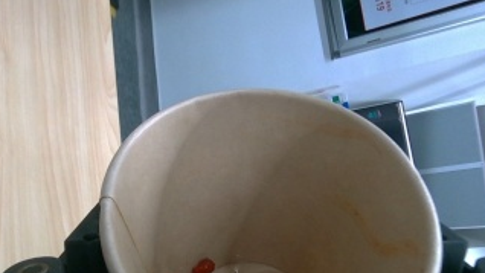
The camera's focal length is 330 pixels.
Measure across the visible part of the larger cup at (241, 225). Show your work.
Physical span ≈ 7.1 cm
Edges: (101, 224), (438, 228)
Span in pixels = sqrt((438 - 101)^2 + (228 - 224)^2) = 337 px
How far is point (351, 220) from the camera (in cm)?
9.7
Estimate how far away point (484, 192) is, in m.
1.712
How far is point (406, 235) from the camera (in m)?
0.077
